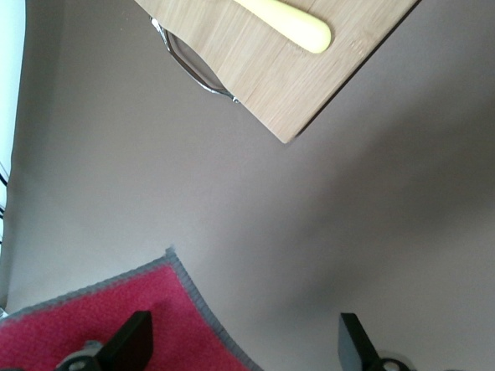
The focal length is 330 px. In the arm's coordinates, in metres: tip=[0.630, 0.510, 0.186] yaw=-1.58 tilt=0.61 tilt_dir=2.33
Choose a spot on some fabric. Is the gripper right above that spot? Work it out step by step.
Fabric: pixel (196, 364)
Spot straight below the gripper: (248, 320)
Error right in the picture ≈ -0.012 m
Error up in the picture ≈ -0.007 m
Picture right, in the arm's axes = (cos(yaw), sin(yaw)) = (cos(-1.58), sin(-1.58)) = (-0.009, -1.000)
Picture up, in the arm's axes = (-sin(yaw), cos(yaw)) = (1.000, -0.009)
Move = error right × picture right + error up × picture up = -0.012 × (-0.009, -1.000) + (-0.007) × (1.000, -0.009) = (-0.007, 0.012) m
New position = tip + move = (0.630, 0.510) + (-0.007, 0.012) = (0.623, 0.522) m
Distance to move = √((-0.007)² + 0.012²) = 0.014 m
Lined up (within 0.02 m)? 0.014 < 0.02, so yes
